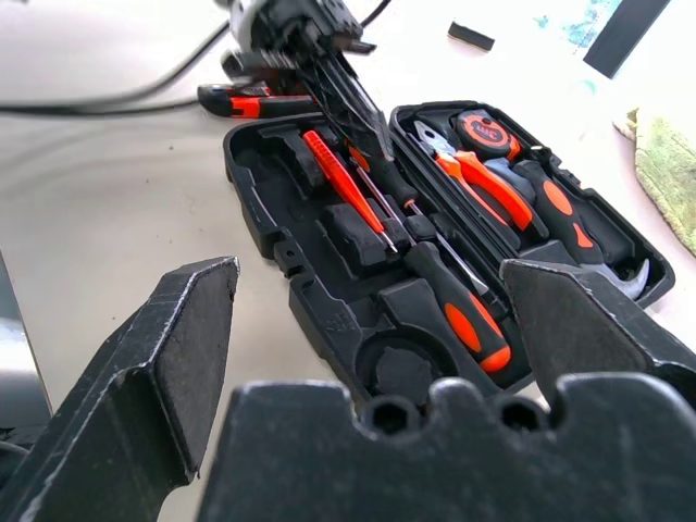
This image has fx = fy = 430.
Depth of the slim orange screwdriver at 340,177 from the viewer? [centimetres] 30.4 cm.
If I'm looking through this camera, how far away is pixel 110,186? [centimetres] 27.9 cm.
what is distance of pixel 265,246 to the camera
[centimetres] 26.3 cm.
How much farther off is pixel 575,88 than pixel 319,206? [centimetres] 27.3 cm.
Looking at this photo, what's the depth of pixel 415,60? [centimetres] 49.0 cm.
Can you tell how far pixel 583,429 is from the camera? [centimetres] 4.7 cm.
